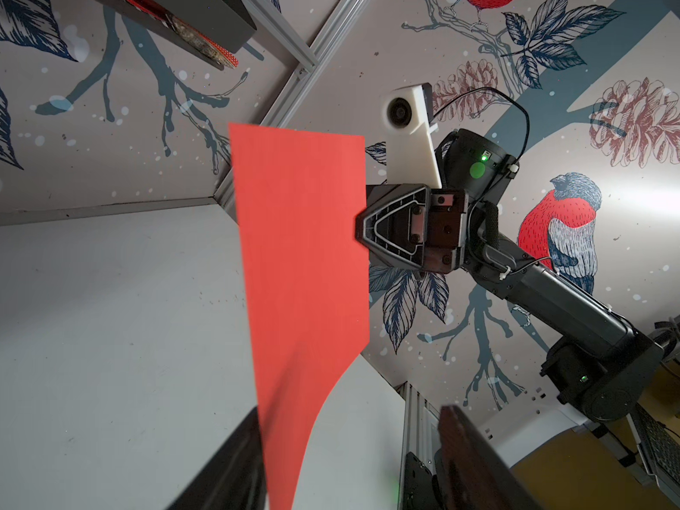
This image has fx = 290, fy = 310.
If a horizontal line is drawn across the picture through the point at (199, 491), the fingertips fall above it.
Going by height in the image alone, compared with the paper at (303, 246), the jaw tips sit lower.
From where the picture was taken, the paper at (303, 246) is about 5 inches away.
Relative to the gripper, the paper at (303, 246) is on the left.
